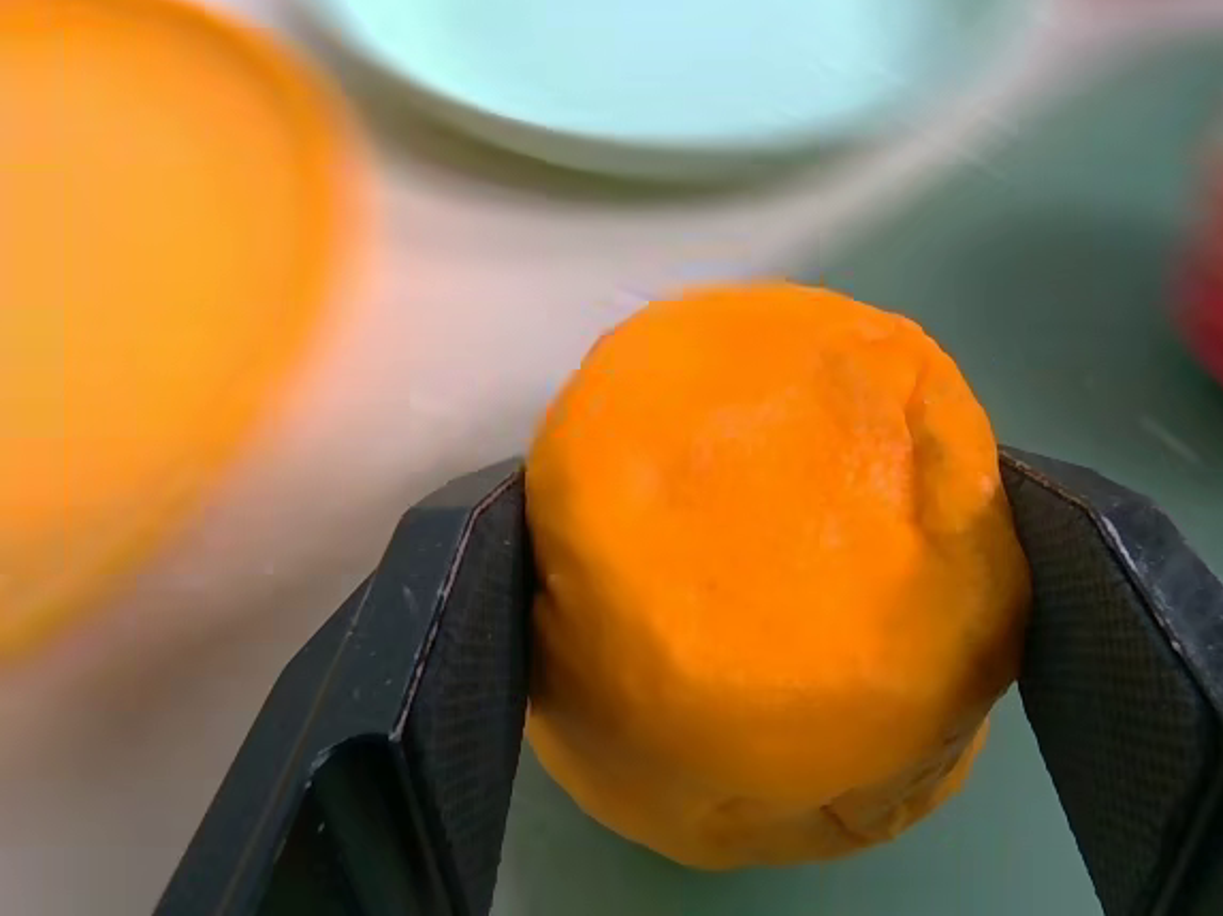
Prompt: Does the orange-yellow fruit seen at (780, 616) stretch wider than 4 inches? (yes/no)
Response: no

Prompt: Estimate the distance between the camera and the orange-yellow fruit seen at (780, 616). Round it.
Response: about 3 inches

